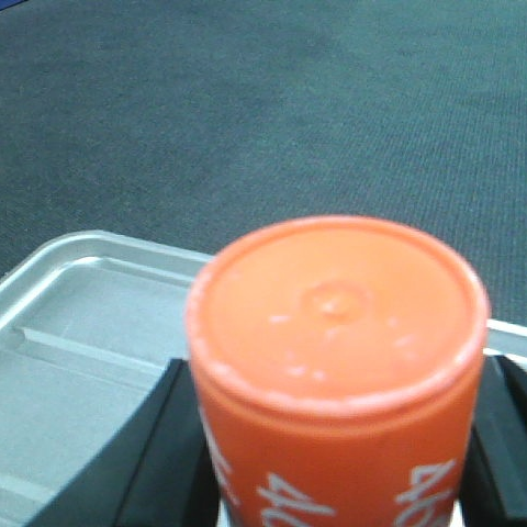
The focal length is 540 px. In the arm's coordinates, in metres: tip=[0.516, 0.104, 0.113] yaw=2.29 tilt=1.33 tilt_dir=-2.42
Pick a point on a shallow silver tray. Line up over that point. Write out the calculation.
Shallow silver tray: at (81, 326)
Going straight down, the gripper lands at: (333, 380)
Error right in the picture ≈ -0.081 m
Error up in the picture ≈ 0.051 m
Picture right, in the arm's axes = (cos(yaw), sin(yaw)) = (cos(2.29), sin(2.29)) = (-0.659, 0.752)
Picture up, in the arm's axes = (-sin(yaw), cos(yaw)) = (-0.752, -0.659)
Move = error right × picture right + error up × picture up = -0.081 × (-0.659, 0.752) + 0.051 × (-0.752, -0.659) = (0.015, -0.095) m
Goal = tip + move = (0.516, 0.104) + (0.015, -0.095) = (0.531, 0.009) m
Length of the move = √(0.015² + (-0.095)²) = 0.096 m
Lined up before moving (within 0.02 m)? 0.096 ≥ 0.02, so no
